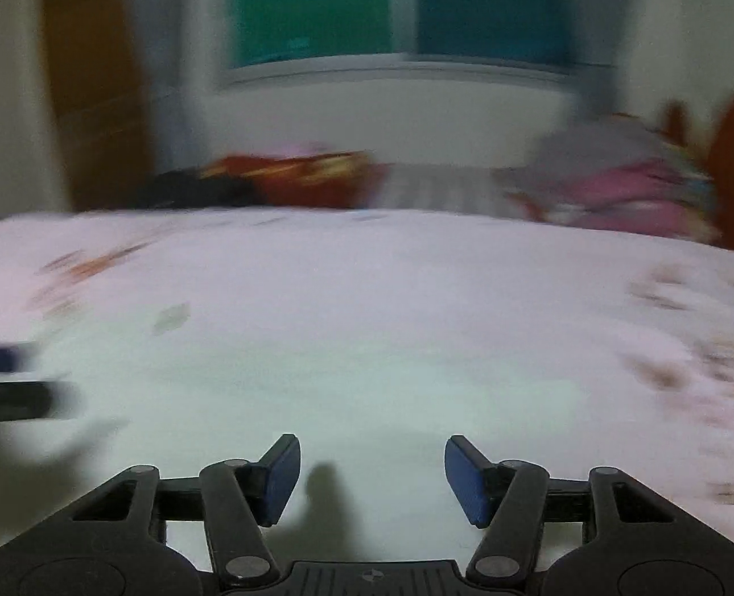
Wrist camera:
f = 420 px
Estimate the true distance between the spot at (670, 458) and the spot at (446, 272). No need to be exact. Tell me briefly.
Just about 21 centimetres.
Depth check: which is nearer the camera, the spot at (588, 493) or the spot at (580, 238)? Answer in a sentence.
The spot at (588, 493) is nearer the lens.
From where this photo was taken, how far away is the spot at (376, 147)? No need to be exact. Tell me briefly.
172 centimetres.
